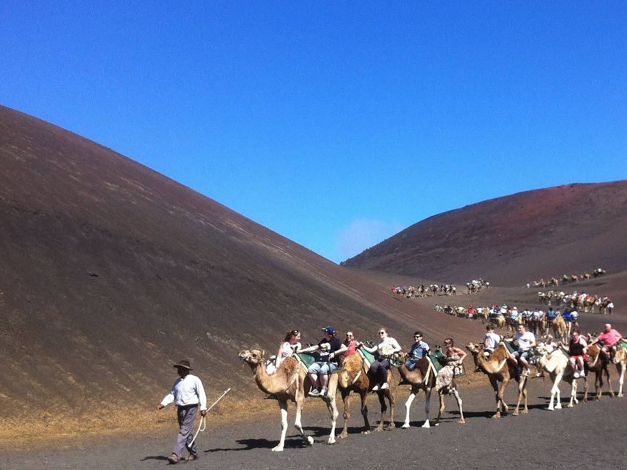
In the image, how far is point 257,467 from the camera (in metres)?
12.0

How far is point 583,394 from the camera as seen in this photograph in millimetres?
23271

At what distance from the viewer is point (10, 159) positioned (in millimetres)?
32738

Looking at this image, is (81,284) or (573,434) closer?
(573,434)

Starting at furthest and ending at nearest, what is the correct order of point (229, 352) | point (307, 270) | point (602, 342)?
point (307, 270), point (229, 352), point (602, 342)

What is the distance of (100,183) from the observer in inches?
1467

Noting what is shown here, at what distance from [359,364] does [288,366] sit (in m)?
1.92

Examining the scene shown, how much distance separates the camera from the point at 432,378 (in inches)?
654

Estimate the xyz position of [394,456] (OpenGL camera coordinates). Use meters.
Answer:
(1.43, -3.89, -12.37)

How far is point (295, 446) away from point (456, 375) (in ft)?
15.2

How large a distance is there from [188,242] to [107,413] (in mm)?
16519

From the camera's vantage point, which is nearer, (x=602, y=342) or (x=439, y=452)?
(x=439, y=452)

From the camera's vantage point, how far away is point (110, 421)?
1873 centimetres

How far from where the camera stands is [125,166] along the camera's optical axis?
48.1 metres

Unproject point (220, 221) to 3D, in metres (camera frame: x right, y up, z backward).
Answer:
(-6.11, 0.85, -46.71)

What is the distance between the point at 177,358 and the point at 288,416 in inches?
194

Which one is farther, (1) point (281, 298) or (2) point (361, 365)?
(1) point (281, 298)

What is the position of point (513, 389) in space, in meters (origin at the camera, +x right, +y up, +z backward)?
(7.41, -5.71, -25.92)

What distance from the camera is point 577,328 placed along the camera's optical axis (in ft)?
67.4

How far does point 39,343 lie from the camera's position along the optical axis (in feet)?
68.4

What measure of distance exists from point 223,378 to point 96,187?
642 inches

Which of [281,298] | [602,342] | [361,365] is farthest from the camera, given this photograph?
[281,298]

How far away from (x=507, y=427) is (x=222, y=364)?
11.8 m
